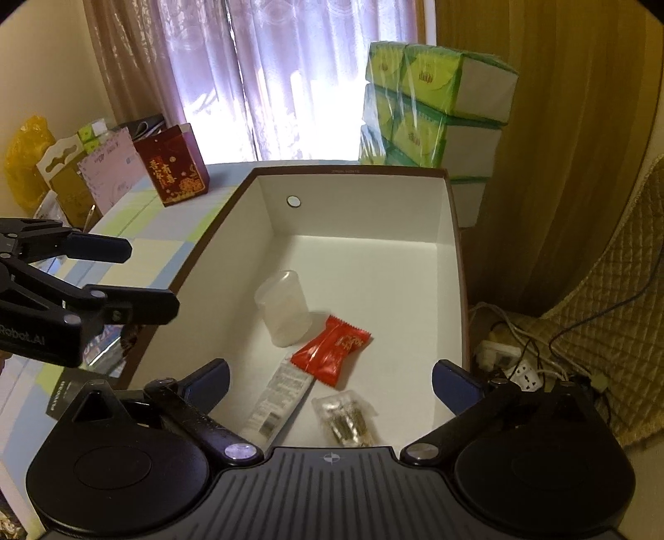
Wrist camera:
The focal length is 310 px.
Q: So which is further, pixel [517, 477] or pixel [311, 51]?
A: Pixel [311, 51], it's more distant.
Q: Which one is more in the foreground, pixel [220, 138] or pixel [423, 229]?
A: Closer: pixel [423, 229]
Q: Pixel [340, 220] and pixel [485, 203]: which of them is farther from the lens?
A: Farther: pixel [485, 203]
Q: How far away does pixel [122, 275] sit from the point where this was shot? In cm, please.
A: Looks like 46.3 centimetres.
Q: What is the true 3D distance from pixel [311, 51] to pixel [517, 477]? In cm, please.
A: About 150.8 centimetres apart.
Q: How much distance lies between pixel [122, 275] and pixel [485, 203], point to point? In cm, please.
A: approx 73.8 centimetres
